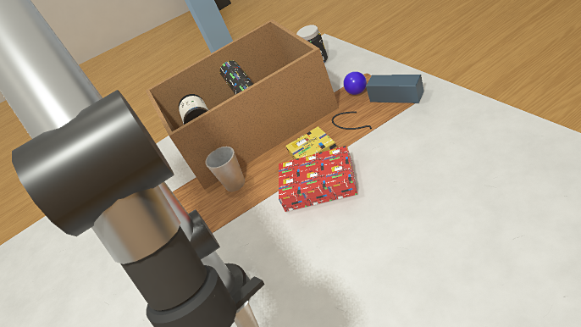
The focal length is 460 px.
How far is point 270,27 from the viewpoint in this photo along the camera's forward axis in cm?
121.4

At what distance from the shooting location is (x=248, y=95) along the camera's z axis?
39.27 inches

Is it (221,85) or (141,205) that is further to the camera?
(221,85)

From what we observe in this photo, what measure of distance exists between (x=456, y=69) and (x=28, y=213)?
2.375 m

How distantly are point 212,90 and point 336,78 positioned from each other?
33.5 centimetres

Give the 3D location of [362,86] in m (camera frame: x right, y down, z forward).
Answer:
(0.175, -0.186, 1.109)

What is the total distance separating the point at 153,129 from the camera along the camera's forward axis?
2724 millimetres

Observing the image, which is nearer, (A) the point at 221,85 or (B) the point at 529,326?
(B) the point at 529,326

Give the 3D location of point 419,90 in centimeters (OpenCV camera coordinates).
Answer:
(29.0, -16.5, 103.3)

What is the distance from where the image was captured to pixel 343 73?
48.51 inches

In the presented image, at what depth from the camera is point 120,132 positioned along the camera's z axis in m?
0.294

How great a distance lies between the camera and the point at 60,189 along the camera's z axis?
28.6cm

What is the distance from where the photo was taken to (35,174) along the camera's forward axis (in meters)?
0.284

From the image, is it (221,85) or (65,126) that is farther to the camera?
(221,85)

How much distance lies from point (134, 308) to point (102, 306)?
0.264ft

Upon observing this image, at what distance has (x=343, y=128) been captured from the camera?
3.475 feet

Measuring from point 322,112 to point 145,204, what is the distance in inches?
32.47
